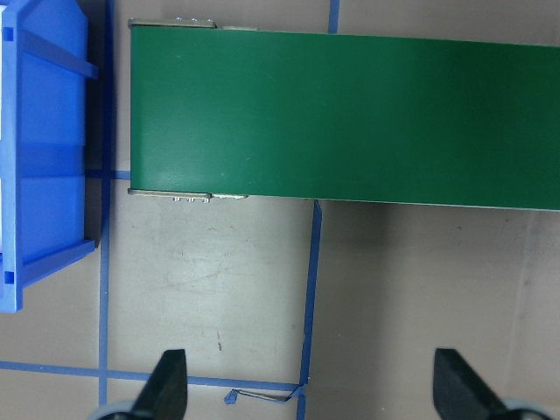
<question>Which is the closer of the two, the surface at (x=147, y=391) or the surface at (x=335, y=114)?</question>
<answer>the surface at (x=147, y=391)</answer>
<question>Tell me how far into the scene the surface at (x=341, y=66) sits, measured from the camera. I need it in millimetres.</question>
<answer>372 millimetres</answer>
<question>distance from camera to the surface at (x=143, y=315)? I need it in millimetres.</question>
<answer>477 millimetres</answer>
